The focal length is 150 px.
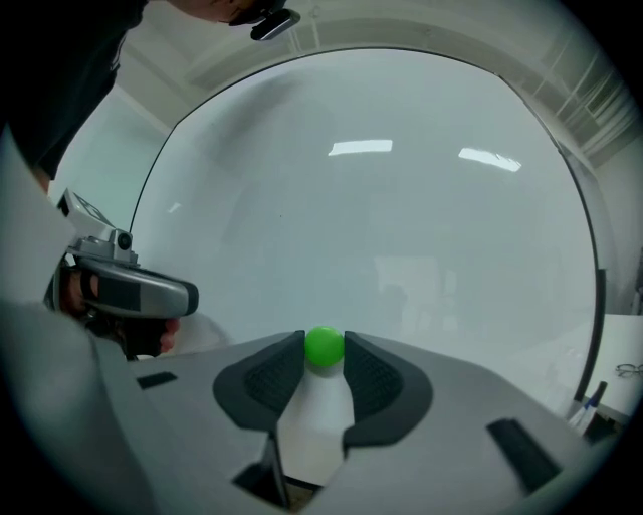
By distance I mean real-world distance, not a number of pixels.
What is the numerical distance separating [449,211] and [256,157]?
0.764 feet

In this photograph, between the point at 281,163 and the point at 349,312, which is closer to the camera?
the point at 349,312

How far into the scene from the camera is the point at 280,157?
16.3 centimetres

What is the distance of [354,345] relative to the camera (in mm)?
90

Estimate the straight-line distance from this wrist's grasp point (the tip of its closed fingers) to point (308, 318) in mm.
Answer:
18

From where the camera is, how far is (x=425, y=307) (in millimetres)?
106

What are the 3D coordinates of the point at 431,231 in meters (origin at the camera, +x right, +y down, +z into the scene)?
(0.095, -0.021, 0.115)

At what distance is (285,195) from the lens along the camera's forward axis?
0.498ft

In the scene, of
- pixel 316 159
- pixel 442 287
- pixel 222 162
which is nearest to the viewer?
pixel 442 287

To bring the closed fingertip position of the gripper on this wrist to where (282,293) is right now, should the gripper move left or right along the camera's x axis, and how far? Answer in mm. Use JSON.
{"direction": "left", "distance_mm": 30}

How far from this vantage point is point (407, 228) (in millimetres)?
120

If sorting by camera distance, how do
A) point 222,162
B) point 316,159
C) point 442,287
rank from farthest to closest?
point 222,162
point 316,159
point 442,287

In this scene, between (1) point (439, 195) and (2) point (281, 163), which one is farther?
(2) point (281, 163)

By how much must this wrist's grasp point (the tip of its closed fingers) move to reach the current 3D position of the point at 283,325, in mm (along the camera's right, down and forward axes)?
(-28, 9, 20)

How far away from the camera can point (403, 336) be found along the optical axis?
10.8 centimetres

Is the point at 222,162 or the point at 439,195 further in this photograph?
the point at 222,162

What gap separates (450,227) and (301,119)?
0.23 metres

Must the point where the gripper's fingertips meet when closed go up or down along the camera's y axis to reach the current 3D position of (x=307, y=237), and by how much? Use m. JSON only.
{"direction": "up", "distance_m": 0.070}

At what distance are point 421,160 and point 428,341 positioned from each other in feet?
0.57

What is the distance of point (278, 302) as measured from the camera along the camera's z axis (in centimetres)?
13.3

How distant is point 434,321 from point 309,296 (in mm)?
108

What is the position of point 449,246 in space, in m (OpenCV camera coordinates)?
(0.110, -0.008, 0.109)

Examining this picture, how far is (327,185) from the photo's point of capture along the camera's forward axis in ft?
0.47

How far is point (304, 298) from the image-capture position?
0.424 ft

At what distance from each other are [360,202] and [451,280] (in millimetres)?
106

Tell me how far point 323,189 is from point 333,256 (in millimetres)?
68

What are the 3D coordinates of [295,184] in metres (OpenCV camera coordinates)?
(-0.029, -0.076, 0.151)
